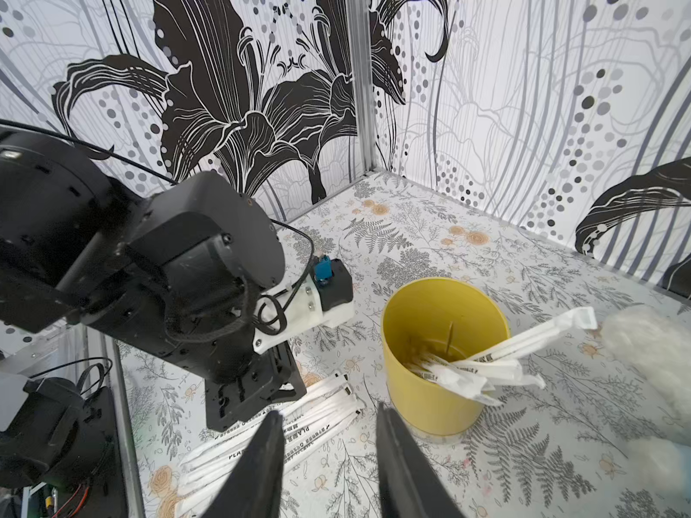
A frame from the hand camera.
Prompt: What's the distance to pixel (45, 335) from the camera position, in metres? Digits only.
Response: 0.544

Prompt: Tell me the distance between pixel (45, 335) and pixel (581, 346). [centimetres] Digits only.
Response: 92.5

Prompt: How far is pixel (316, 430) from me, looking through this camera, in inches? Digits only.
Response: 14.5

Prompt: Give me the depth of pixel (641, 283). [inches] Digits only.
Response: 19.0

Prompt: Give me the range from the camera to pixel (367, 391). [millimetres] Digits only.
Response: 401

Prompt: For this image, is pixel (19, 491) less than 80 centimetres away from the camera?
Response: Yep

